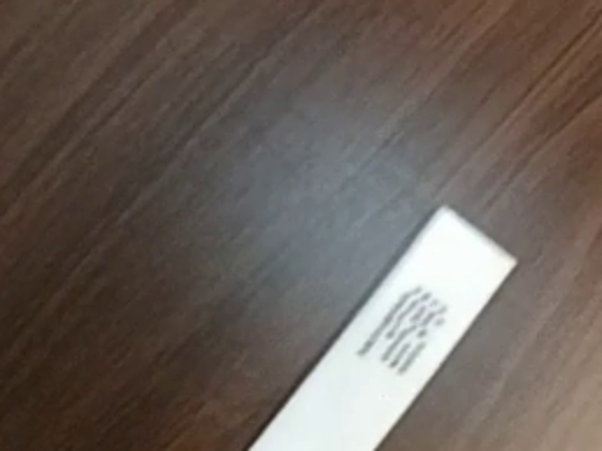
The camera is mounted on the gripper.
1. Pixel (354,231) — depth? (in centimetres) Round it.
24 cm
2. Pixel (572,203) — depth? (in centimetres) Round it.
24 cm
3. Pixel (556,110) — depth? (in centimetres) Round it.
25 cm
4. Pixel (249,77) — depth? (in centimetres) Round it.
25 cm
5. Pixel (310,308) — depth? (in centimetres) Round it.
23 cm
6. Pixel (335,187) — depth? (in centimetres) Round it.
24 cm
